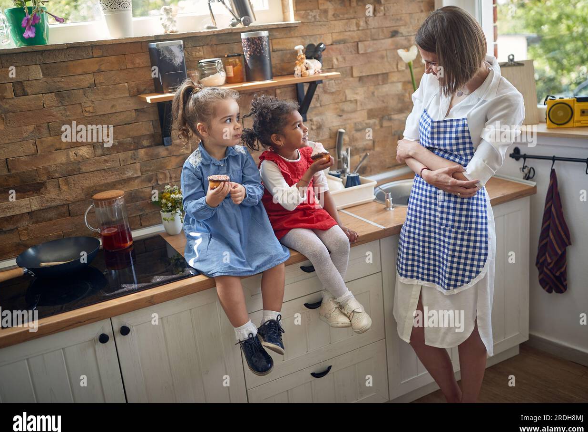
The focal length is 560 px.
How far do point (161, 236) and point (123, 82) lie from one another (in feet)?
1.99

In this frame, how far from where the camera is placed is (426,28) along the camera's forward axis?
1.78 meters

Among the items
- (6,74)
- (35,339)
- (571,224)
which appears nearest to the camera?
(35,339)

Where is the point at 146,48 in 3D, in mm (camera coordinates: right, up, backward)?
(-560, 637, -2138)

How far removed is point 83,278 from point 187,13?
1149 millimetres

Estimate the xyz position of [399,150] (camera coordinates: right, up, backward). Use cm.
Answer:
(39, 24, -206)

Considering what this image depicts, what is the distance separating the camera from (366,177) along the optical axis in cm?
274

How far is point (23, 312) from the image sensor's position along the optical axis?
64.7 inches

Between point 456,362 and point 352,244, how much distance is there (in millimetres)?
822

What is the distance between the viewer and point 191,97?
6.13 feet

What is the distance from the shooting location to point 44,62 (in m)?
1.98

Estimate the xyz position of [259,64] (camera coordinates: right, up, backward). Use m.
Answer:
(-0.13, 0.59, -2.21)

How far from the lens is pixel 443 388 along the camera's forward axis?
86.0 inches

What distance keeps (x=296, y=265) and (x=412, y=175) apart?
1.11m

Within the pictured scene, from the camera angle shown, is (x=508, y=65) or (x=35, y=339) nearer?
(x=35, y=339)

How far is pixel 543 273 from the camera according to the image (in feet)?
8.22

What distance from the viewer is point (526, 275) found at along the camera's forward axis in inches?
99.5

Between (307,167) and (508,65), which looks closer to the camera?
(307,167)

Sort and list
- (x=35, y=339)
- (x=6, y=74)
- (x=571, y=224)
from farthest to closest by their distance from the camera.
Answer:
(x=571, y=224) → (x=6, y=74) → (x=35, y=339)

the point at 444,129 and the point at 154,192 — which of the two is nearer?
the point at 444,129

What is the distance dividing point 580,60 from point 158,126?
1.88 metres

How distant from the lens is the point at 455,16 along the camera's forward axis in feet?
5.64

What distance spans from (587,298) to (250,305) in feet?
5.02
